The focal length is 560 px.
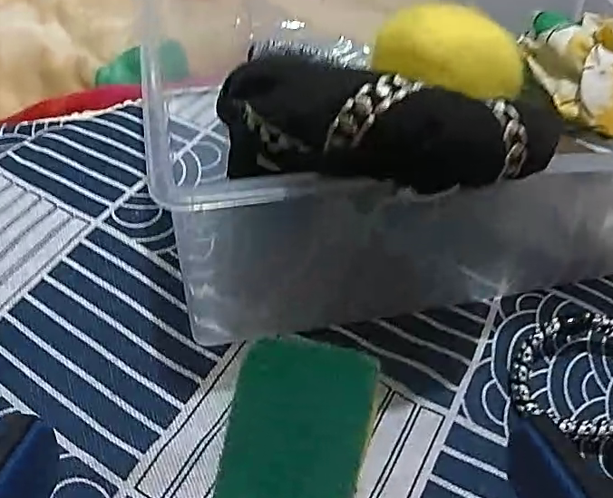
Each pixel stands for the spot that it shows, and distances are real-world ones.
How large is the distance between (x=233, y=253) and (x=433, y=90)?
0.213 feet

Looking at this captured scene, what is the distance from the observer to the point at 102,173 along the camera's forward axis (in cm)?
22.6

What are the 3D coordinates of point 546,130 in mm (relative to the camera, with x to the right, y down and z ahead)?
(59, -29, 125)

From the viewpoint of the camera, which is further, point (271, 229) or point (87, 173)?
point (87, 173)

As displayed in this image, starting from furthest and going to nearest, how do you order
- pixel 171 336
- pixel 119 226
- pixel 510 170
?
1. pixel 119 226
2. pixel 171 336
3. pixel 510 170

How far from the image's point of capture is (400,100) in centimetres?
11.1

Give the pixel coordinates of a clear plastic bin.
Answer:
(427,258)

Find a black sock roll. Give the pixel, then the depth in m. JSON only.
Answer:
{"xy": [391, 127], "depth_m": 0.111}

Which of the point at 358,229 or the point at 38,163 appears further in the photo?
the point at 38,163

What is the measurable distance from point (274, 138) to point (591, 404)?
146 mm

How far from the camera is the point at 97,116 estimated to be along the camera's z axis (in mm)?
259

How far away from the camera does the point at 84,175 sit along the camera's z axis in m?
0.225

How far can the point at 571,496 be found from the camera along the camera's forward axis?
0.263ft

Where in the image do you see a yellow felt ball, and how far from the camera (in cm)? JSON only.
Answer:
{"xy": [449, 47], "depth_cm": 14.9}

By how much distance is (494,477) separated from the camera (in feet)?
0.516

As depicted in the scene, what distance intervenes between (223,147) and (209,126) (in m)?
0.017

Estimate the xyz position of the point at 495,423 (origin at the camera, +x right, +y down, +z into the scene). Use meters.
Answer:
(0.063, 0.057, 0.171)

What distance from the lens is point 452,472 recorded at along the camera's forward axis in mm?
157

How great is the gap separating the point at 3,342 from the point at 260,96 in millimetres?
120

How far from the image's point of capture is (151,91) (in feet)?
0.488
